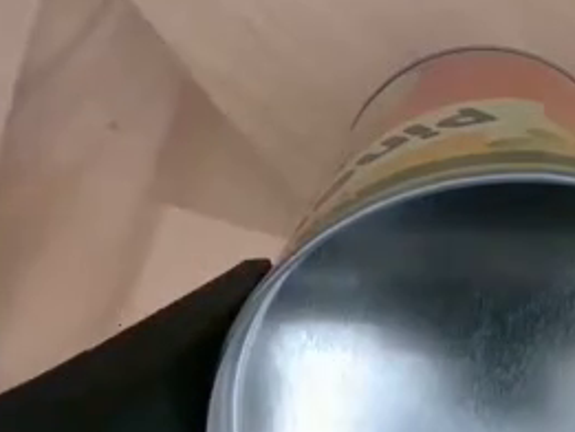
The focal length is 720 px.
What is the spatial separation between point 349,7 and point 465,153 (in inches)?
4.31

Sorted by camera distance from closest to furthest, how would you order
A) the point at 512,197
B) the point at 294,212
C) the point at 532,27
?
the point at 512,197 → the point at 532,27 → the point at 294,212

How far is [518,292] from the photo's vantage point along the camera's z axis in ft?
0.251

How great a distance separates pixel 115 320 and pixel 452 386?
0.179 metres

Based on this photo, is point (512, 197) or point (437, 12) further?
point (437, 12)

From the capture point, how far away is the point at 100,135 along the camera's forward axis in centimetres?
23.2

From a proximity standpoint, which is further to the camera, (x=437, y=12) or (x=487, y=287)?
(x=437, y=12)

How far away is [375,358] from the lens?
81 millimetres

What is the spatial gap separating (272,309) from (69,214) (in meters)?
0.169

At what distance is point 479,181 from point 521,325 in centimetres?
1.7

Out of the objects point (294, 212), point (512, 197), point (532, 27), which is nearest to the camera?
point (512, 197)

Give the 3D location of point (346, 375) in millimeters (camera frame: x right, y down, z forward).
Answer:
(7, 18, 82)

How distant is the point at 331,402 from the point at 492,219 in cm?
2.8

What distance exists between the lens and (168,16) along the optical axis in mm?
183

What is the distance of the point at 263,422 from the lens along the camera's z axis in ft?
0.276

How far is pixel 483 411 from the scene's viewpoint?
8.0 centimetres

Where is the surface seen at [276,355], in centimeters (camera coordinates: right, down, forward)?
(-0.1, 1.6, 8.3)

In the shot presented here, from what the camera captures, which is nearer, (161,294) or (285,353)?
(285,353)

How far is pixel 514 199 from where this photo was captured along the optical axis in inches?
2.95

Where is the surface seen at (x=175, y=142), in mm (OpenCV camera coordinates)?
(-33, -23, 231)

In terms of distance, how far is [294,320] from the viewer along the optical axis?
82 millimetres

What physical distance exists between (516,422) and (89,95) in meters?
0.184

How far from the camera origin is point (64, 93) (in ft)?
0.757
